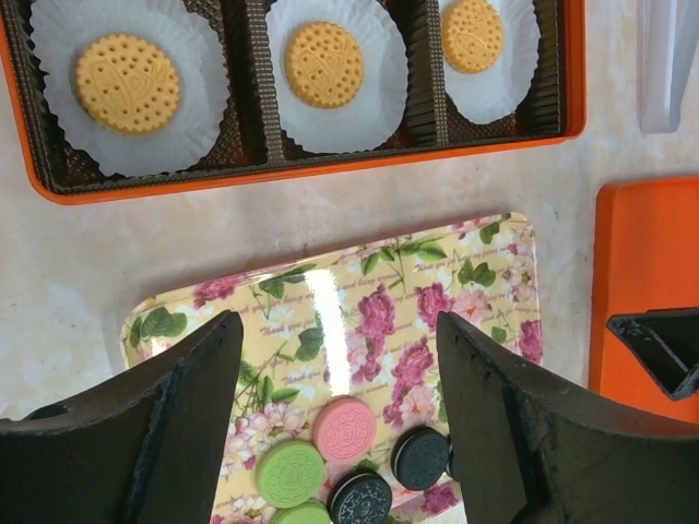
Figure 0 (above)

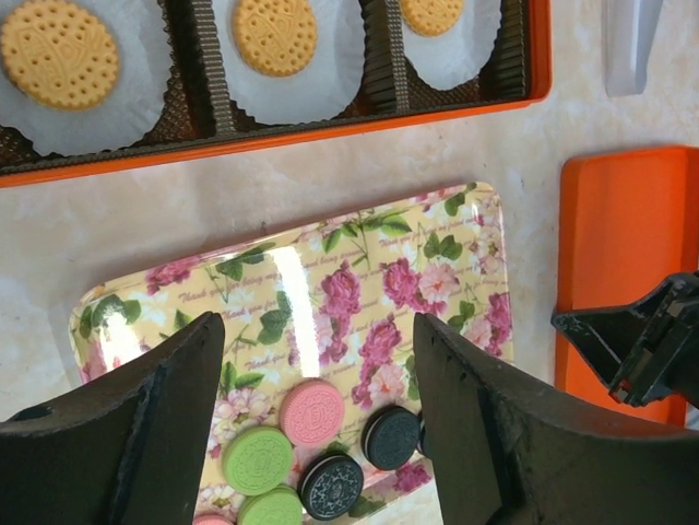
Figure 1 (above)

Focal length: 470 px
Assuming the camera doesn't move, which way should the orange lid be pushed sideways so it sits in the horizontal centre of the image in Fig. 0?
Left.
